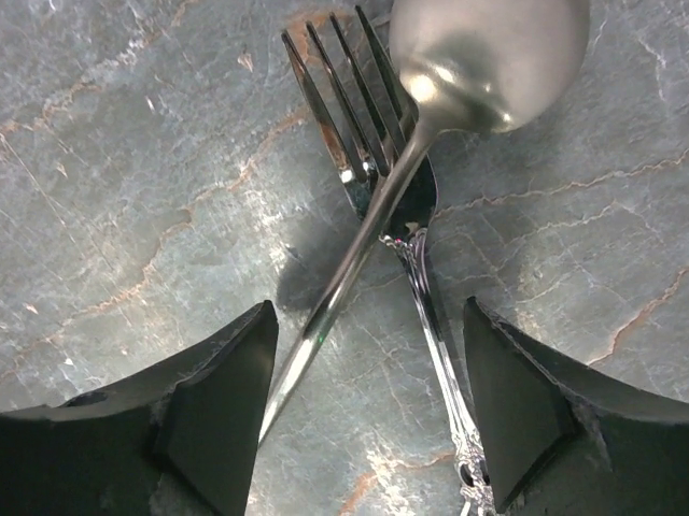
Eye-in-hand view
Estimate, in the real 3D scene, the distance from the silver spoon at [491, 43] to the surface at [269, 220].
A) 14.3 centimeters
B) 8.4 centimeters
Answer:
B
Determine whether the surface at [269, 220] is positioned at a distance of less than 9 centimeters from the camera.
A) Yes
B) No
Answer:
B
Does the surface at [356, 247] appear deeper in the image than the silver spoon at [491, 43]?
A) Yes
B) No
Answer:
A
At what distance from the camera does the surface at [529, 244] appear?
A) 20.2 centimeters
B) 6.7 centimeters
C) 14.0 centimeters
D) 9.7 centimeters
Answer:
C
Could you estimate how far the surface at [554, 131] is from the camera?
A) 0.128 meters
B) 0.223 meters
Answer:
A
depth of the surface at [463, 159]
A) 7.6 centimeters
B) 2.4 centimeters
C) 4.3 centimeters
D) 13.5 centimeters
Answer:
D
